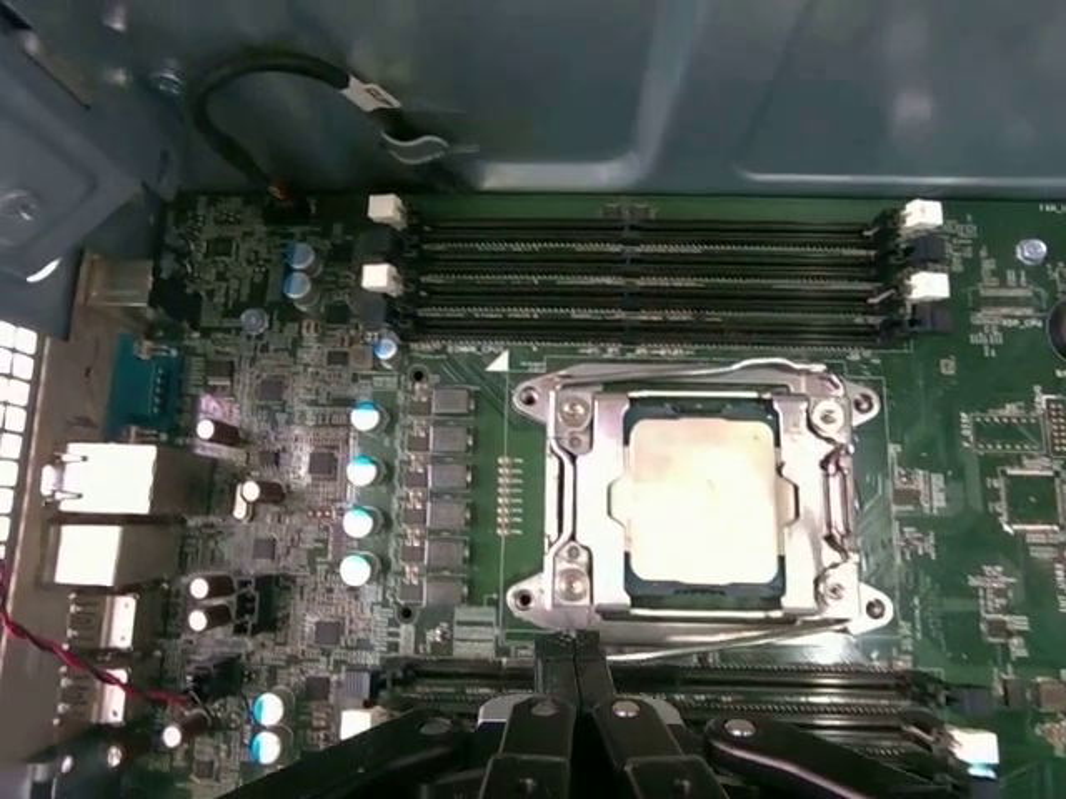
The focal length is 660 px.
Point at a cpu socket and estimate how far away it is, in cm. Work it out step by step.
Location: (702, 500)
Edges: (546, 507), (857, 497)
Size in pixels = sqrt((857 - 546)^2 + (507 - 497)^2) = 311 px
True size: about 8.3 cm
Depth = focal length * true size / size in pixels = 660 * 8.3 / 311 = 17.6 cm
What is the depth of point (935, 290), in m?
0.172
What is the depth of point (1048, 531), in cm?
17.9
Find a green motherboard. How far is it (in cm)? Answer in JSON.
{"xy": [960, 481], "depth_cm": 18.1}
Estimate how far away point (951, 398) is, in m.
0.185
